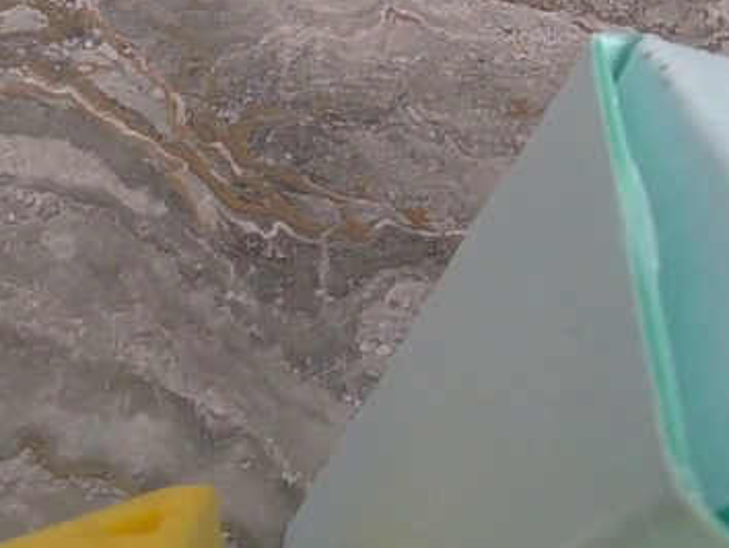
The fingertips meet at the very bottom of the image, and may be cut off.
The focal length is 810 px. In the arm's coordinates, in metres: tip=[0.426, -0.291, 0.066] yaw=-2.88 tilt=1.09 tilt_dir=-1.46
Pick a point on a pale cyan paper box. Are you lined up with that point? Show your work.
Pale cyan paper box: at (676, 384)
Going straight down, the gripper lands at: (334, 529)
Error right in the image: about 0.006 m
Error up in the image: about -0.006 m (measured in the arm's xy plane; from this camera angle, the point appears above the landing spot)
Image right, in the arm's axes = (cos(yaw), sin(yaw)) = (cos(-2.88), sin(-2.88)) = (-0.966, -0.259)
Image up, in the arm's axes = (-sin(yaw), cos(yaw)) = (0.259, -0.966)
Move = error right * image right + error up * image up = 0.006 * (-0.966, -0.259) + (-0.006) * (0.259, -0.966) = (-0.007, 0.004) m
Goal = tip + move = (0.426, -0.291) + (-0.007, 0.004) = (0.419, -0.287) m
Length of the move = sqrt((-0.007)^2 + 0.004^2) = 0.008 m
Lined up (within 0.02 m)? 0.008 < 0.02, so yes
